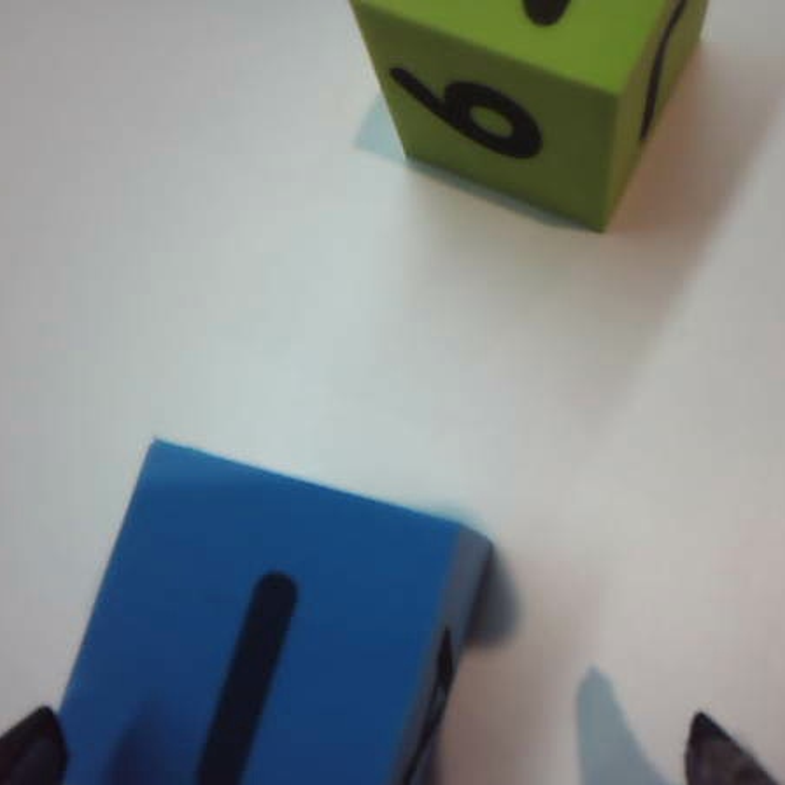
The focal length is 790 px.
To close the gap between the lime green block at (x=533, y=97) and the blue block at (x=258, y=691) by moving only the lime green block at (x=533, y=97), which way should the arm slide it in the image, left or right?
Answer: Left.
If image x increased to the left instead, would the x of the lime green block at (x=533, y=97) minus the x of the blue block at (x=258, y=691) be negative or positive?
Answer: Negative.
